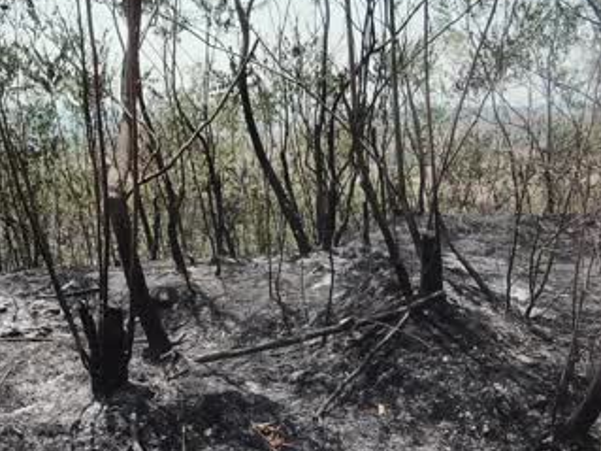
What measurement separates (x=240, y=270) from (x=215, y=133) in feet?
12.3

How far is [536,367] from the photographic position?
419 cm

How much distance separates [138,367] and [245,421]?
0.79 m

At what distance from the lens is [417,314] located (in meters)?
4.43

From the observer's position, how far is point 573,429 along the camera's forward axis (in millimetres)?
3561

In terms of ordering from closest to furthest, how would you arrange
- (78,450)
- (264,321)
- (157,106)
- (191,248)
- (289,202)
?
(78,450) < (264,321) < (289,202) < (157,106) < (191,248)

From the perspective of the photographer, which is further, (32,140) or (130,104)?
(32,140)

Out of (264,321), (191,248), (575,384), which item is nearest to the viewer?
(575,384)

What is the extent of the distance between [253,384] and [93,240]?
8937 mm

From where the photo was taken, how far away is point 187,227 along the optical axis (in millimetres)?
12021

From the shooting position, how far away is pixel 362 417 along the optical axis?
3.82m

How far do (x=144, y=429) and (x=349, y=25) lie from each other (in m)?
2.49

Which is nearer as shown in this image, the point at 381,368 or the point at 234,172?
the point at 381,368

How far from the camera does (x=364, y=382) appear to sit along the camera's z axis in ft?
13.2

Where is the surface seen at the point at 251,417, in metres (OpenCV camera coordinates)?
(-0.23, 0.87, 3.73)

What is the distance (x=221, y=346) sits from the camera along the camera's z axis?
4.76m

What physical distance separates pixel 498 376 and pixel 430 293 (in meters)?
0.61

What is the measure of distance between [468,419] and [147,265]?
377cm

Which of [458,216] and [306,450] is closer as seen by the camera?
[306,450]

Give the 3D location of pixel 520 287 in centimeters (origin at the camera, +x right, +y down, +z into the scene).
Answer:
(138, 39, 537)

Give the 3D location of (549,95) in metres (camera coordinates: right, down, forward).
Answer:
(1.63, -0.86, 5.62)

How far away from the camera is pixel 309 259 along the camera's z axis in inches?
239

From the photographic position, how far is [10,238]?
11.0 metres
